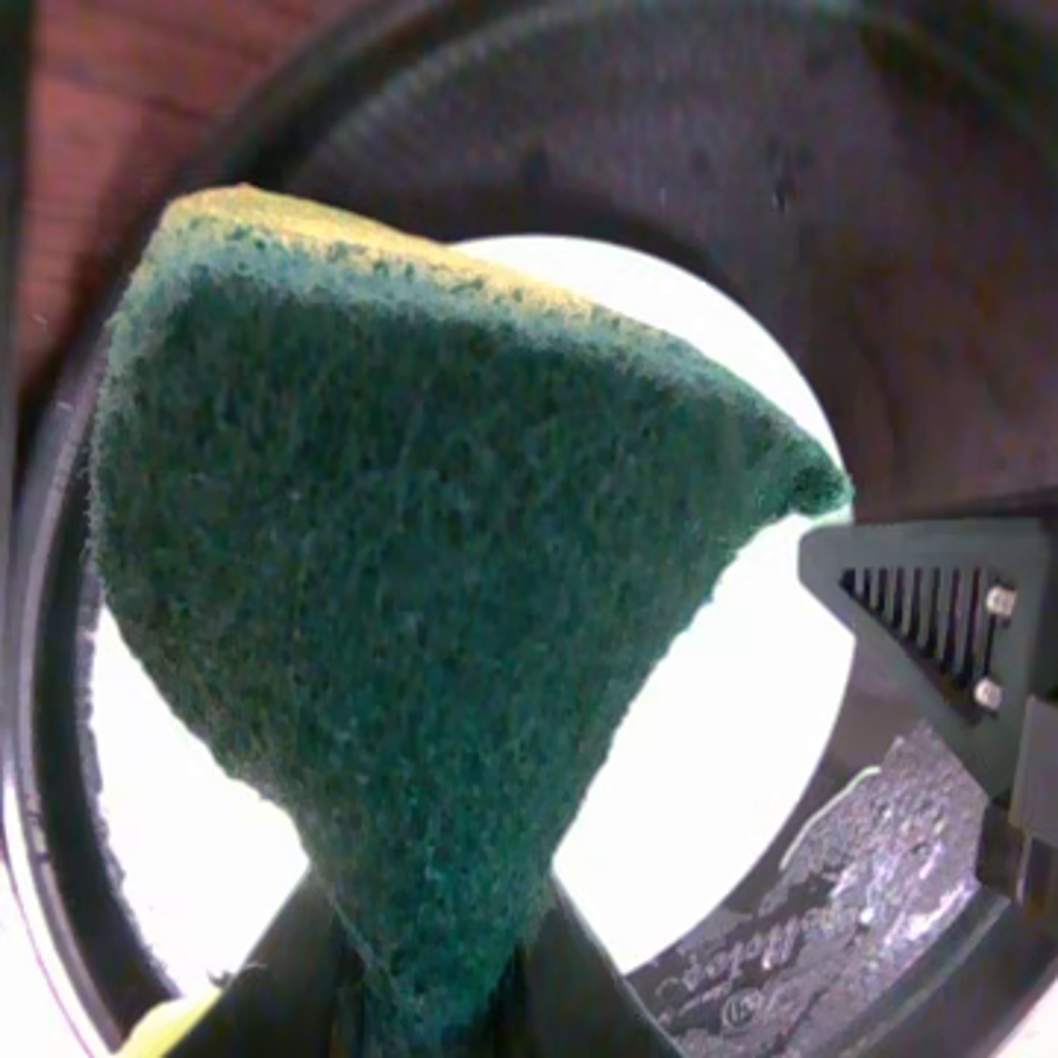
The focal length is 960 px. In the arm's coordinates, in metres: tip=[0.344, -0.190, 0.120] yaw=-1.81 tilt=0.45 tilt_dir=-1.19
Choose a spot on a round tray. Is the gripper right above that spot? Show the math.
Round tray: pixel (850, 157)
Where the gripper would land: (216, 575)
Error right in the picture ~ 0.160 m
Error up in the picture ~ 0.098 m
Picture right, in the arm's axes = (cos(yaw), sin(yaw)) = (cos(-1.81), sin(-1.81)) = (-0.237, -0.972)
Picture up, in the arm's axes = (-sin(yaw), cos(yaw)) = (0.972, -0.237)
Move = error right * picture right + error up * picture up = 0.160 * (-0.237, -0.972) + 0.098 * (0.972, -0.237) = (0.057, -0.179) m
New position = tip + move = (0.344, -0.190) + (0.057, -0.179) = (0.401, -0.369) m
Distance to move = sqrt(0.057**2 + (-0.179)**2) = 0.188 m
Lined up (within 0.02 m)? 0.188 >= 0.02, so no
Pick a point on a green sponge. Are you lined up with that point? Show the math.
Green sponge: pixel (439, 480)
Where the gripper would land: (216, 575)
Error right in the picture ~ -0.007 m, after correcting for the viewing angle (in raw pixels, the point is right of the landing spot)
Error up in the picture ~ 0.042 m
Picture right, in the arm's axes = (cos(yaw), sin(yaw)) = (cos(-1.81), sin(-1.81)) = (-0.237, -0.972)
Picture up, in the arm's axes = (-sin(yaw), cos(yaw)) = (0.972, -0.237)
Move = error right * picture right + error up * picture up = -0.007 * (-0.237, -0.972) + 0.042 * (0.972, -0.237) = (0.042, -0.003) m
New position = tip + move = (0.344, -0.190) + (0.042, -0.003) = (0.386, -0.193) m
Distance to move = sqrt(0.042**2 + (-0.003)**2) = 0.042 m
Lined up (within 0.02 m)? 0.042 >= 0.02, so no
